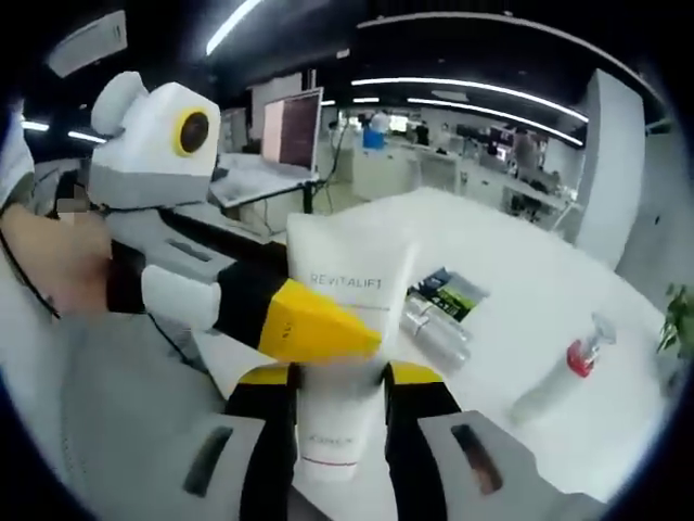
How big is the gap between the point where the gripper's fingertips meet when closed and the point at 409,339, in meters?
0.218

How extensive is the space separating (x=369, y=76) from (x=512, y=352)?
5378 millimetres

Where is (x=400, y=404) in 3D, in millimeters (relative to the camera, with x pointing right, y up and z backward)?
(21, -51, -70)

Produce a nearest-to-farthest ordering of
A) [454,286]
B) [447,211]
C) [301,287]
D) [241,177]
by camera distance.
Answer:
1. [301,287]
2. [454,286]
3. [241,177]
4. [447,211]

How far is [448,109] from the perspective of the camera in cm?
370.7

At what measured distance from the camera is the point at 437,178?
1.838m

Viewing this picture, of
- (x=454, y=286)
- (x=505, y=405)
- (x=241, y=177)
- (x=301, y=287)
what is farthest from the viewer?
(x=241, y=177)

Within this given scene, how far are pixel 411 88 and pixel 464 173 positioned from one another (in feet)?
10.963

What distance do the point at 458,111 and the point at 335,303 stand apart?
17.396 feet

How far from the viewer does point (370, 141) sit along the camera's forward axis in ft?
9.223

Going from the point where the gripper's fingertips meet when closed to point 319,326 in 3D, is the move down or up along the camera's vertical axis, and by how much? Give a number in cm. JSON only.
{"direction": "up", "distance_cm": 3.0}

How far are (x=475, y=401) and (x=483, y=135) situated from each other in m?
5.062

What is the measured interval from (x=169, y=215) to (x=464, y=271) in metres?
0.526

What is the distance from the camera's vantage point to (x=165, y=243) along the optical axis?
7.6 centimetres

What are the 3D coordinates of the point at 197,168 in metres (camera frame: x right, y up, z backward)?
(-0.084, 0.054, -0.106)

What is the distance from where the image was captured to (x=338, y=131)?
3.202 m

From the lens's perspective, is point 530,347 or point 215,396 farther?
point 530,347

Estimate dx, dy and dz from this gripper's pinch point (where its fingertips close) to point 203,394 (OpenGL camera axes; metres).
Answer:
(-0.188, -0.113, -0.088)

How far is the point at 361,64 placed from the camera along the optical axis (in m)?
3.247

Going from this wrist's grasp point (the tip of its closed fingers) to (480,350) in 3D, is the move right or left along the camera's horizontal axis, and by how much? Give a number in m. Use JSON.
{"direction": "right", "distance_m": 0.201}

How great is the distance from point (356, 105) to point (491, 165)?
3095 mm

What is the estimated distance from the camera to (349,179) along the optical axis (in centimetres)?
338.2

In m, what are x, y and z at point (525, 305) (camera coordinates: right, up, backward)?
(0.383, -0.092, -0.365)

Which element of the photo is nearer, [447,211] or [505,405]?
[505,405]

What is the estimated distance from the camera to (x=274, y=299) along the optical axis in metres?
0.079

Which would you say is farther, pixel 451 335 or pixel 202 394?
pixel 451 335

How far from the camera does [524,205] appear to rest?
2294 millimetres
